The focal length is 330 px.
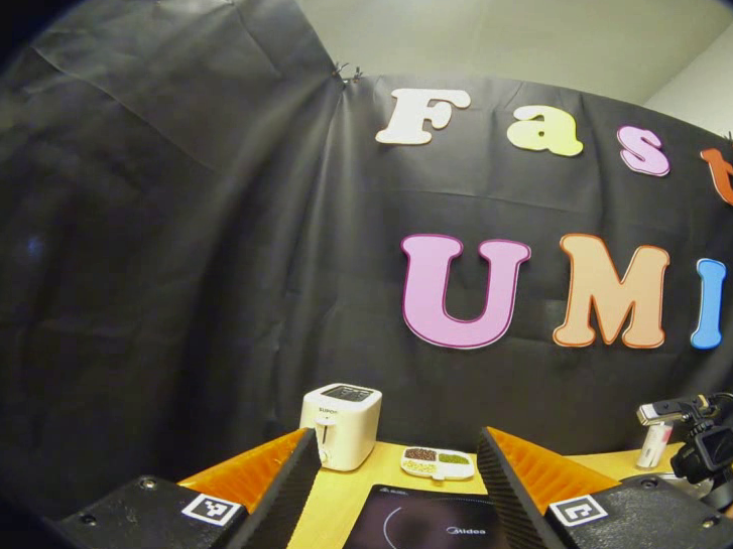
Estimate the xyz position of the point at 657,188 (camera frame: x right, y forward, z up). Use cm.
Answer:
(88.5, 65.5, 32.0)

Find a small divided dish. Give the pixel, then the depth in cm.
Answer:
[437,463], 56.5 cm

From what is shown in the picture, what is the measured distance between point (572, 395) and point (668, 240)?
0.590m

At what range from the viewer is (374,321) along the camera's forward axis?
820 millimetres

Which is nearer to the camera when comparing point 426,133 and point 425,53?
point 426,133

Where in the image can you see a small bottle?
(654, 442)

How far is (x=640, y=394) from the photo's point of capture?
567 mm

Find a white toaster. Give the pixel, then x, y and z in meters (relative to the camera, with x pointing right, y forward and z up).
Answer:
(341, 425), at (-0.051, 0.514, -0.303)

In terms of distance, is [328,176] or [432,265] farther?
[328,176]

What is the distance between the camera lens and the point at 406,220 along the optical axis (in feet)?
2.810

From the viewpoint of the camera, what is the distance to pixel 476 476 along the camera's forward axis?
0.518 meters

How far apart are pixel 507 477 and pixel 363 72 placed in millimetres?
1469

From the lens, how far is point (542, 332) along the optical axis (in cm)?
69.0

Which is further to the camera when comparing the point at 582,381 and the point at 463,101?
the point at 463,101

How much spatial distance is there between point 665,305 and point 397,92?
1182mm

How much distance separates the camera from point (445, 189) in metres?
0.846

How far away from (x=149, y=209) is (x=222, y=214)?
186 millimetres

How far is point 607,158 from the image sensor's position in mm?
731

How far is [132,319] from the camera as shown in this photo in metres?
0.403

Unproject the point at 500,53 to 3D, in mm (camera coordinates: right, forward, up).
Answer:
(714, 1312, 1459)
